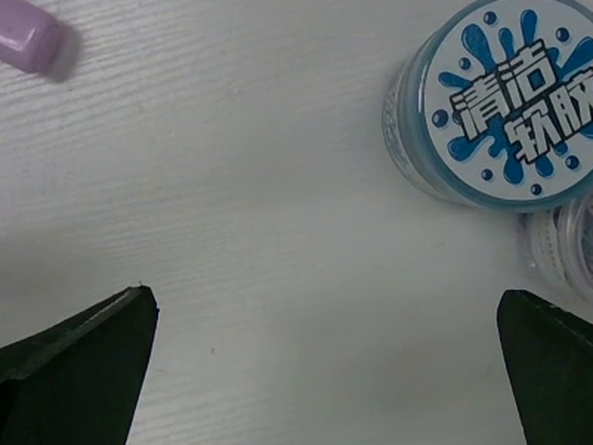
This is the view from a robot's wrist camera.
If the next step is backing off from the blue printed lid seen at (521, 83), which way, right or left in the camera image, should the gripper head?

left

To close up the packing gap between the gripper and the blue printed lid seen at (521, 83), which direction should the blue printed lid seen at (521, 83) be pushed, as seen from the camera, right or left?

left

